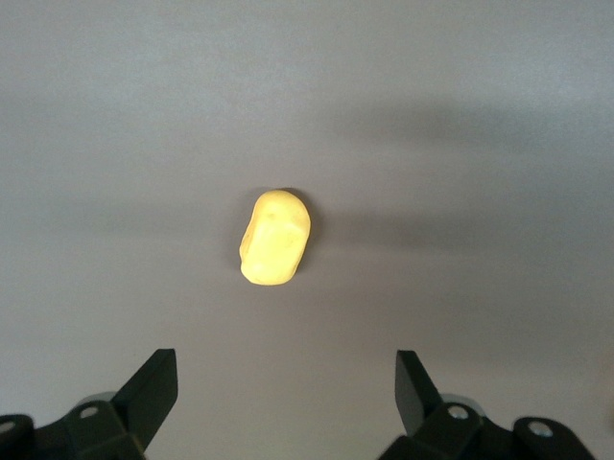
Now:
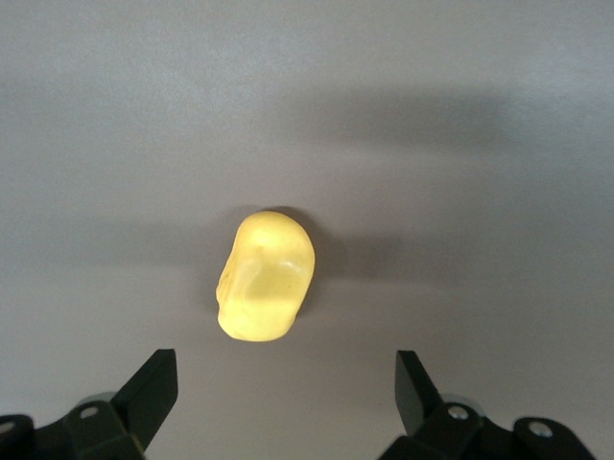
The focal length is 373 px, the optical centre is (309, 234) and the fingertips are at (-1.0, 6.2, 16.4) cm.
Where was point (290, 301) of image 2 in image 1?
[293, 252]
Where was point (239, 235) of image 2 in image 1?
[257, 206]
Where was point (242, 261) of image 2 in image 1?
[259, 224]
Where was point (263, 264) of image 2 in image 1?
[274, 226]
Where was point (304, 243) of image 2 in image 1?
[302, 212]
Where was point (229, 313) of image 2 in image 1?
[249, 263]
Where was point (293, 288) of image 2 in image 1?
[294, 243]
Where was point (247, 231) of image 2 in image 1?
[263, 203]
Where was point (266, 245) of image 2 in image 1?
[276, 213]
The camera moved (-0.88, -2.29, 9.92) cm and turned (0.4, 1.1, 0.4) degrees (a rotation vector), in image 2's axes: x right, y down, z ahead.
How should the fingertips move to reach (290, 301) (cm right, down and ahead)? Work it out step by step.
Same point in image 1: (293, 252)
Lens distortion: small
Without the rotation = (293, 252) rotated by (-0.4, -1.1, -0.4) degrees = (286, 255)
Disparity in y = 255 - 301 = -46 px
Pixels from centre = 255 - 234 = 21 px
Depth = (focal length * move down - pixels from centre * move ahead) / disparity = (373 * (-2.29) - 21 * 9.92) / (-46) = (-854.17 - 208.32) / (-46) = -1062.49 / (-46) = 23.1 cm
Right of the camera = (x - centre x) * depth / focal length = (290 - 309) * 23.1 / 373 = -1.2 cm
Down from the camera = (y - centre y) * depth / focal length = (301 - 234) * 23.1 / 373 = 4.1 cm
From the fingertips = (right, down, depth) - fingertips = (-1.2, 4.1, 23.1) - (-1.0, 6.2, 16.4) = (-0.2, -2.1, 6.7) cm
Would the fingertips close on that exact spot? no
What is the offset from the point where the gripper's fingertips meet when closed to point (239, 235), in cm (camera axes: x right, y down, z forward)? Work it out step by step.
Same point in image 1: (257, 206)
Lens distortion: small
Without the rotation = (257, 206) rotated by (-0.4, -1.1, -0.4) degrees = (250, 209)
Disparity in y = 209 - 235 = -26 px
Pixels from centre = 209 - 234 = -25 px
Depth = (focal length * move down - pixels from centre * move ahead) / disparity = (373 * (-2.29) - (-25) * 9.92) / (-26) = (-854.17 - (-248)) / (-26) = -606.17 / (-26) = 23.3 cm
Right of the camera = (x - centre x) * depth / focal length = (239 - 309) * 23.3 / 373 = -4.4 cm
Down from the camera = (y - centre y) * depth / focal length = (235 - 234) * 23.3 / 373 = 0.1 cm
From the fingertips = (right, down, depth) - fingertips = (-4.4, 0.1, 23.3) - (-1.0, 6.2, 16.4) = (-3.4, -6.1, 6.9) cm
Would the fingertips close on that exact spot? no
